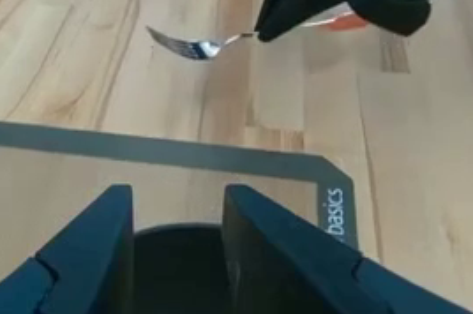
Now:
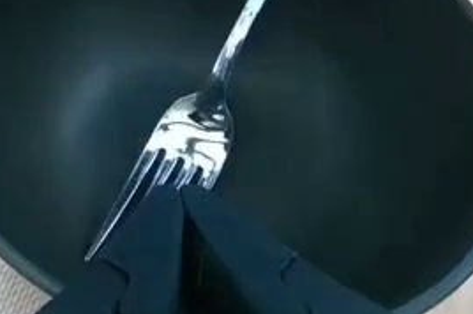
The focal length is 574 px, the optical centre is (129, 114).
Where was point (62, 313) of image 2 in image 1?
on the gripper
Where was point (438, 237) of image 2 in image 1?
out of view
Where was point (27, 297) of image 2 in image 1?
out of view
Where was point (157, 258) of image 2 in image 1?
on the gripper
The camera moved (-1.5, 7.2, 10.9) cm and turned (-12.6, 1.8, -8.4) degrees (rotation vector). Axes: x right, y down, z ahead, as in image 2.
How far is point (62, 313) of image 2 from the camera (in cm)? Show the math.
Match in image 1: it moves with the camera, so can't triangulate
Depth by eye ≈ 6.1 cm
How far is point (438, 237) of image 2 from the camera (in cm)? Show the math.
Match in image 1: out of view, so can't triangulate
Depth by eye ≈ 14.6 cm
